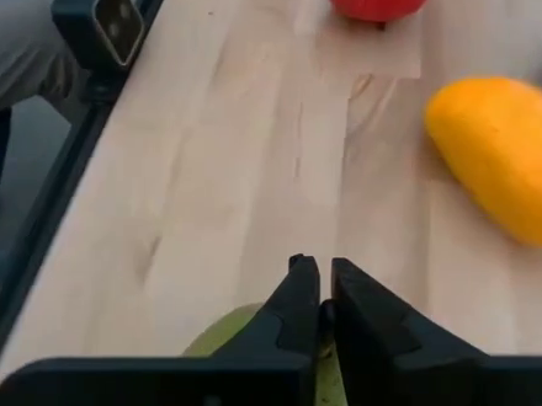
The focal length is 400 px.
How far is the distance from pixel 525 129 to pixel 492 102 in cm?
2.3

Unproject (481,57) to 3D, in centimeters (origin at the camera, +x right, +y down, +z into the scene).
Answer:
(14.6, -10.1, 26.9)

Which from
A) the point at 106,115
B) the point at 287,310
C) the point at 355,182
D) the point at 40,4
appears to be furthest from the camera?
the point at 40,4

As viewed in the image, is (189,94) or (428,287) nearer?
(428,287)

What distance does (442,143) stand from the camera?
0.691 ft

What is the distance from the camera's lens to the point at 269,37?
11.20 inches

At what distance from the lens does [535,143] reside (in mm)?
173

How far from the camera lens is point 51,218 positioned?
22.4 centimetres

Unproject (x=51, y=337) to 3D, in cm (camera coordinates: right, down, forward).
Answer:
(-10.6, 6.5, 19.7)

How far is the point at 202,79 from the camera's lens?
269mm

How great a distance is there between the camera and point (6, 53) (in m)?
0.54

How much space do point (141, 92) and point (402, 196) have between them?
0.18 metres

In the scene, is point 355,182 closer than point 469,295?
No

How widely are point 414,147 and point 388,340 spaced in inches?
7.69

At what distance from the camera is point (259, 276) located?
0.20 meters

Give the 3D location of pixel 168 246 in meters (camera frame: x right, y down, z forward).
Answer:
(-0.054, 0.023, 0.215)

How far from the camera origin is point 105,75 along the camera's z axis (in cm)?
26.3

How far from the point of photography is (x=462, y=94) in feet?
0.67

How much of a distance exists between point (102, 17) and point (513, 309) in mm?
276

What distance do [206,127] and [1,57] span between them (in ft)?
1.45

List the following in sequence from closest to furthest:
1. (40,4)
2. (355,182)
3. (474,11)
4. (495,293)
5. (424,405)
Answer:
(424,405) → (495,293) → (355,182) → (474,11) → (40,4)

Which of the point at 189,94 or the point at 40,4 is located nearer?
the point at 189,94

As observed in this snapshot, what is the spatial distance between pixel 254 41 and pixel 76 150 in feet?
0.46
